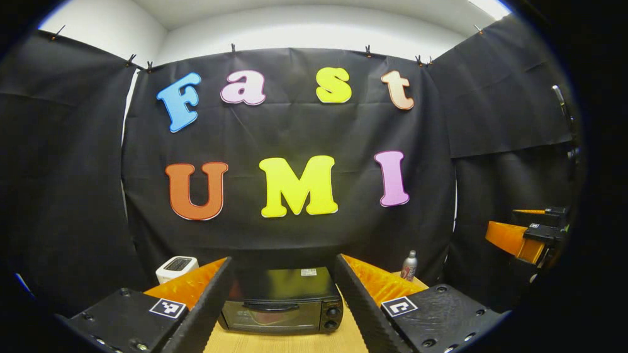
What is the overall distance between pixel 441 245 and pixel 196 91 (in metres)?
1.525

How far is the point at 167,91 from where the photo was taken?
2.394 ft

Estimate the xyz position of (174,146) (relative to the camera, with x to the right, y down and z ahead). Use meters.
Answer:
(-0.618, -0.156, 0.732)

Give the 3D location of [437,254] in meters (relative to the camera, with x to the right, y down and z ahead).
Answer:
(0.670, 0.460, 0.844)

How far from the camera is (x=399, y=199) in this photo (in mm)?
864

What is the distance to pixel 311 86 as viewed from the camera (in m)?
0.880

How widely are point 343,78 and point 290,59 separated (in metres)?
0.296

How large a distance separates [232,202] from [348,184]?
19.34 inches

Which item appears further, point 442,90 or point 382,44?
point 382,44

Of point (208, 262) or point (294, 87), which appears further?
point (294, 87)

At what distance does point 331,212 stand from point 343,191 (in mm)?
111

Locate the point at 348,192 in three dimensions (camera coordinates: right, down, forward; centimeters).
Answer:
(14.8, 7.9, 84.7)

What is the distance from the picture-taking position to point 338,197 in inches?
32.93

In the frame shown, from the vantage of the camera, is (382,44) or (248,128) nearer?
(248,128)

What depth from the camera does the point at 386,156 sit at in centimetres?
87.7

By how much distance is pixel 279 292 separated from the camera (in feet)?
1.380

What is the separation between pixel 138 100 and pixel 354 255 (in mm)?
1396

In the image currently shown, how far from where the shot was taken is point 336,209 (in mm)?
827

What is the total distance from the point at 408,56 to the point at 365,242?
124.7 cm

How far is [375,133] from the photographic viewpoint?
0.890 m

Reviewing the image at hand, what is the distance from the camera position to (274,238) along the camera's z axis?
2.493 feet
